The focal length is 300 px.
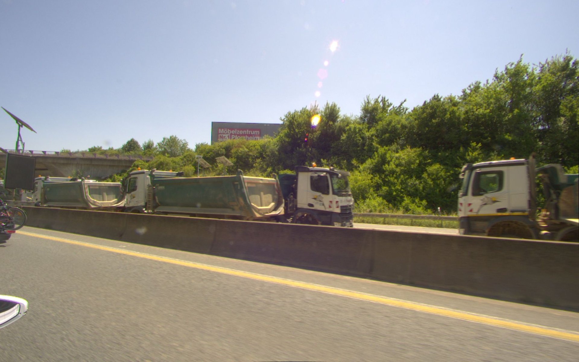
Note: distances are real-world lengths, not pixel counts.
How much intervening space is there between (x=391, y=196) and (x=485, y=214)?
16.8 meters

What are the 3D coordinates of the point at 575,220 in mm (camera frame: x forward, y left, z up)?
(7921, -7643, -889)

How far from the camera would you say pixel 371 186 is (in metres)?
28.6

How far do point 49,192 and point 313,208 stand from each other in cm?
1972

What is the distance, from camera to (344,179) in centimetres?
1345

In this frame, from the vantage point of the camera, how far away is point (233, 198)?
11443mm

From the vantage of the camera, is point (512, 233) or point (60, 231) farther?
point (60, 231)

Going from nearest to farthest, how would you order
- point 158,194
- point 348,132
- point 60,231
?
point 60,231
point 158,194
point 348,132

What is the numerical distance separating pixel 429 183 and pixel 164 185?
21.1 meters

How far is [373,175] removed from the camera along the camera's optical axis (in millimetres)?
30737

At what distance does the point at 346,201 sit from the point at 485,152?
67.1 ft

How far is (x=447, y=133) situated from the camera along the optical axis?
1108 inches

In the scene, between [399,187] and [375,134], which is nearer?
[399,187]

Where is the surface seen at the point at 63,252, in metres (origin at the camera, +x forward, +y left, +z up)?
(7.27, 5.55, -1.55)

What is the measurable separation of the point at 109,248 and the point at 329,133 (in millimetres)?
33429

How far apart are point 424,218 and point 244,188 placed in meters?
15.5

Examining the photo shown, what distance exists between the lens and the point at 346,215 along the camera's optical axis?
42.9 feet

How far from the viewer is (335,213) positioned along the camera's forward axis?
12447 mm

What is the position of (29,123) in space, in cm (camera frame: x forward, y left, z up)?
(1817, 1598, 373)

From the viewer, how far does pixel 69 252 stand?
7235mm

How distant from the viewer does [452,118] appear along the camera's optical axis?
2766cm

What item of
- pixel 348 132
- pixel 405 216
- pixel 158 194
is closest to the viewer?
pixel 158 194
